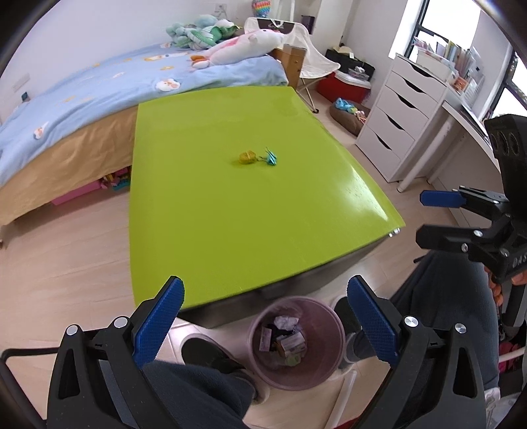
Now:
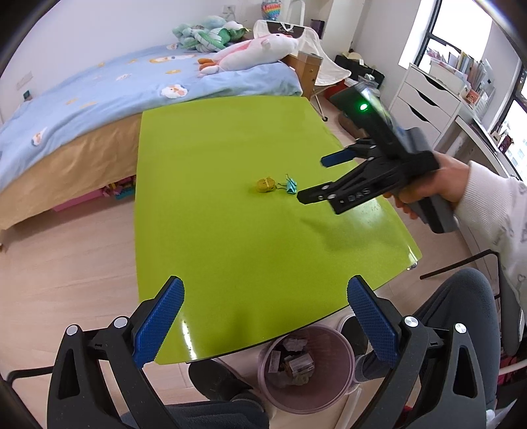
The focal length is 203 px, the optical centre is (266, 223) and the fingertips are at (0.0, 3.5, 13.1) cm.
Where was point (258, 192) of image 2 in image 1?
[241, 164]
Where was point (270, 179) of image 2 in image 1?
[251, 152]
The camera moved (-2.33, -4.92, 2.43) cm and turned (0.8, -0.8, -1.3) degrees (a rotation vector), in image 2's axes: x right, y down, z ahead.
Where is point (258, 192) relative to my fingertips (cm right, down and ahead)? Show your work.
In image 1: (241, 164)
Lens distortion: too large to triangulate
Depth by eye ~ 31.9 cm
Right of the camera = (x - centre x) * depth / focal length = (258 - 266) * 31.9 / 203 = -1.3 cm
Down from the camera = (y - centre y) * depth / focal length = (192 - 223) * 31.9 / 203 = -4.9 cm
Offset = (right, down, depth) - fingertips = (-1.3, -4.9, 31.9) - (0.0, 3.5, 13.1) = (-1.3, -8.4, 18.8) cm
Would the fingertips close on that exact spot? no
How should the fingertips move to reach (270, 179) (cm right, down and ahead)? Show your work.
In image 1: (251, 152)
Lens distortion: too large to triangulate
Depth by eye ~ 31.9 cm
Right of the camera ~ 0.7 cm
Down from the camera ~ -7.1 cm
Offset = (right, down, depth) - fingertips = (0.7, -7.1, 31.9) - (0.0, 3.5, 13.1) = (0.7, -10.6, 18.8) cm
Would the fingertips close on that exact spot? no
